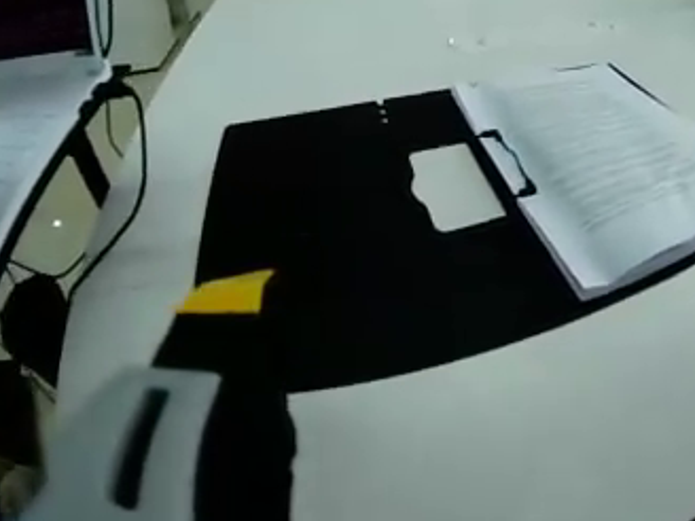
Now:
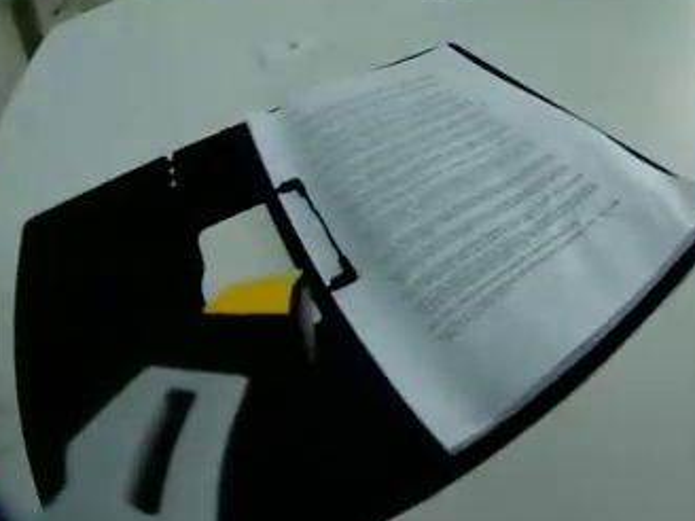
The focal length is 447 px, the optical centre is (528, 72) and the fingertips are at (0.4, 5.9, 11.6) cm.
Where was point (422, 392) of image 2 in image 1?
[571, 260]
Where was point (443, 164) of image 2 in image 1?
[601, 135]
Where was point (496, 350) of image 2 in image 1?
[624, 241]
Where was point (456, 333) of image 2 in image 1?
[600, 228]
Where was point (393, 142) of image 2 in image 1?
[567, 118]
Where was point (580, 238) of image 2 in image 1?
[685, 191]
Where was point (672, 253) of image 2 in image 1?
out of view
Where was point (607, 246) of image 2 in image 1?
out of view
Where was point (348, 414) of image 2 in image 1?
[517, 269]
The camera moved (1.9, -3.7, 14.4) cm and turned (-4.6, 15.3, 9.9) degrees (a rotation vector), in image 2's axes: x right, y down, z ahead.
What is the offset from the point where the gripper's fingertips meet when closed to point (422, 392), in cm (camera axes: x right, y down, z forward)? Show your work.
Same point in image 1: (571, 260)
Lens distortion: too large to triangulate
Depth by eye ≈ 15.6 cm
Right of the camera ≈ -4.7 cm
Down from the camera ≈ 14.2 cm
From the fingertips = (right, down, depth) - fingertips = (-4.7, 14.2, 15.6) - (0.4, 5.9, 11.6) = (-5.1, 8.3, 4.0) cm
Between the fingers? no
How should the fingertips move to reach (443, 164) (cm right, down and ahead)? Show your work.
Same point in image 1: (601, 135)
Lens distortion: small
With the camera's turn undone = (601, 135) rotated by (4.6, -15.3, -9.9) degrees = (488, 95)
Parallax in y = 95 - 164 = -69 px
Pixels from centre = 95 - 72 = 23 px
Depth = (focal length · move down - pixels from centre · move ahead) / parallax = (447 · (-3.7) - 23 · 14.4) / (-69) = (-1653.9 - 331.2) / (-69) = -1985.1 / (-69) = 28.8 cm
Right of the camera ≈ -5.6 cm
Down from the camera ≈ 6.1 cm
From the fingertips = (right, down, depth) - fingertips = (-5.6, 6.1, 28.8) - (0.4, 5.9, 11.6) = (-6.0, 0.2, 17.2) cm
Between the fingers? no
